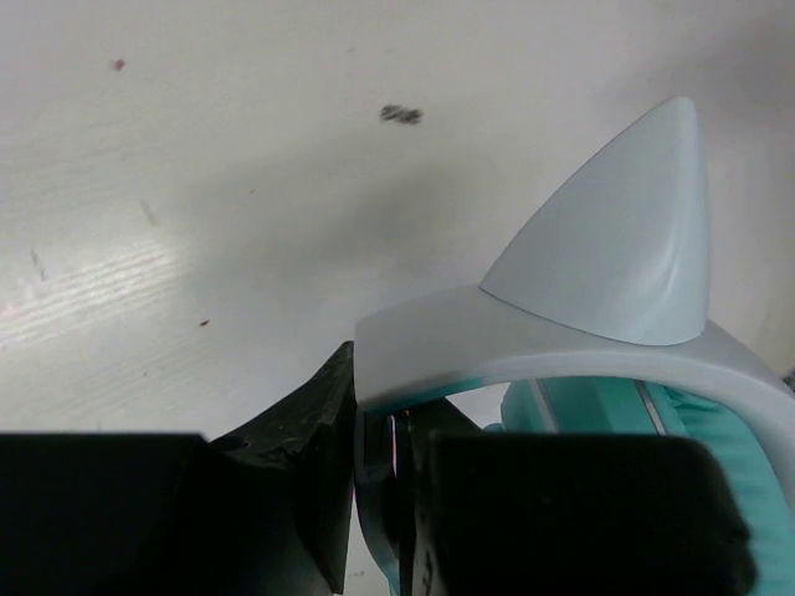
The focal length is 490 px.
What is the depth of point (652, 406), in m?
0.103
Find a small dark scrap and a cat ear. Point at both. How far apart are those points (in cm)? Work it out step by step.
Small dark scrap: pixel (395, 112), depth: about 33.8 cm
Cat ear: pixel (609, 261), depth: about 9.1 cm
Gap across the image: about 13.1 cm
Depth gap = 33.8 - 9.1 = 24.7 cm
Total distance = sqrt(gap across the image^2 + depth gap^2) = sqrt(13.1^2 + 24.7^2) = 28.0 cm
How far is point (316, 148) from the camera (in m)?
0.321
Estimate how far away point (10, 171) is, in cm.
26.1
